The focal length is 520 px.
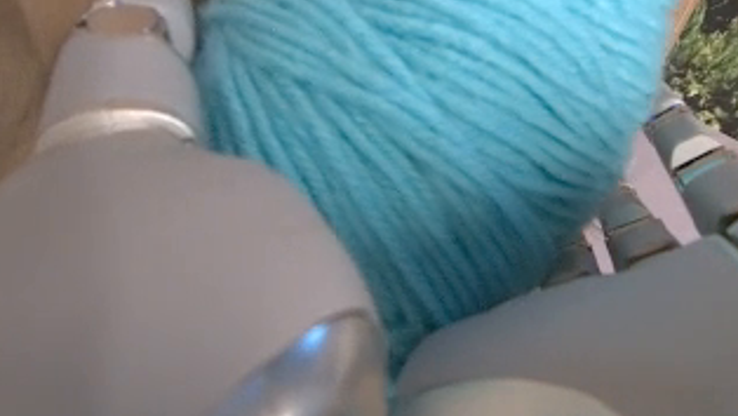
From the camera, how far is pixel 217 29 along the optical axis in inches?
4.24

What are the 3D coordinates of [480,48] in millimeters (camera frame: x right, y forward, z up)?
(20, 89, 26)

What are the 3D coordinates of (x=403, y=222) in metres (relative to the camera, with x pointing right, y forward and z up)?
(0.007, 0.095, -0.002)

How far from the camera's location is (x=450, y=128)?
9.1 centimetres

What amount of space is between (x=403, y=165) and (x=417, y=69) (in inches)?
0.63

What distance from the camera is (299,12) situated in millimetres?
99

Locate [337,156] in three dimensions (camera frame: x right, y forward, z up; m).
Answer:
(-0.005, 0.095, 0.009)

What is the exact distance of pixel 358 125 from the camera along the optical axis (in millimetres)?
94

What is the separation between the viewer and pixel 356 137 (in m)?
0.09

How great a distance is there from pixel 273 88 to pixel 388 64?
0.02 meters

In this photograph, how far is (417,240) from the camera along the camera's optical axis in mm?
96

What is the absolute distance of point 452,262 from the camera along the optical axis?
0.318ft

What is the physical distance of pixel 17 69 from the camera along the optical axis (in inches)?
5.09

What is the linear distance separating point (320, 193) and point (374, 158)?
1.1 cm

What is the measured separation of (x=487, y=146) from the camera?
91mm
